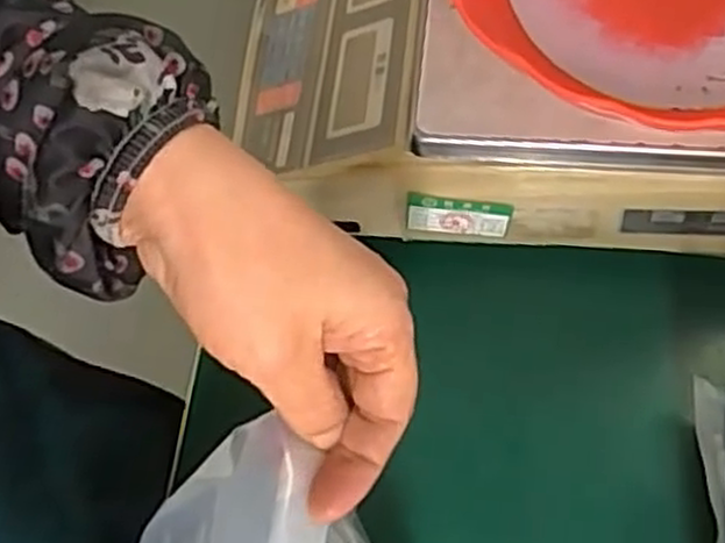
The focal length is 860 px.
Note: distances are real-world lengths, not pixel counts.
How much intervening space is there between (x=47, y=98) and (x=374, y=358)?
118mm

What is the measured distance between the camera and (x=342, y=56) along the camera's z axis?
0.42 meters

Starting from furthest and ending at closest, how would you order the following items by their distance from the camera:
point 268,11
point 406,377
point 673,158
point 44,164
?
point 268,11
point 673,158
point 406,377
point 44,164

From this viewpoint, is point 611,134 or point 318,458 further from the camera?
point 611,134

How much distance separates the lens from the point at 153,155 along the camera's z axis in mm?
243

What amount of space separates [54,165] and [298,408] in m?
0.10

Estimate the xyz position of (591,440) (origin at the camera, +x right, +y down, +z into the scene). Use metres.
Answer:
(0.109, 0.080, 0.406)

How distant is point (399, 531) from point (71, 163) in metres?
0.23

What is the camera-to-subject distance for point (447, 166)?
14.30 inches

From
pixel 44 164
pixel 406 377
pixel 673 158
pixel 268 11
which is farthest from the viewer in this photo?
pixel 268 11

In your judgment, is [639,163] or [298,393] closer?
[298,393]

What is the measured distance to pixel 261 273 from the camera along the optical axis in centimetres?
24.4

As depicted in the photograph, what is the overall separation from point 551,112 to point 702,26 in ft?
0.25

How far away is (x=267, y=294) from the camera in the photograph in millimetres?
245

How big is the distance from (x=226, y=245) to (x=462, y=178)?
0.15m

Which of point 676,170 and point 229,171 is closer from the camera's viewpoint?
point 229,171

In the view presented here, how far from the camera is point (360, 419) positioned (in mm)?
280

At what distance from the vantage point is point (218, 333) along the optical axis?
250mm

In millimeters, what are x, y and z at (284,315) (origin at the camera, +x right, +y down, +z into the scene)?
(-21, 12, 247)

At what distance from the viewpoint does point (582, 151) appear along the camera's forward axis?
337 mm

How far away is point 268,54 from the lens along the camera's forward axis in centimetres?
45.0

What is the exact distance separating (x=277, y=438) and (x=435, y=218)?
0.477 ft

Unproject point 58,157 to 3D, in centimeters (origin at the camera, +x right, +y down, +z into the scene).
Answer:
(-8.0, -3.1, 23.9)
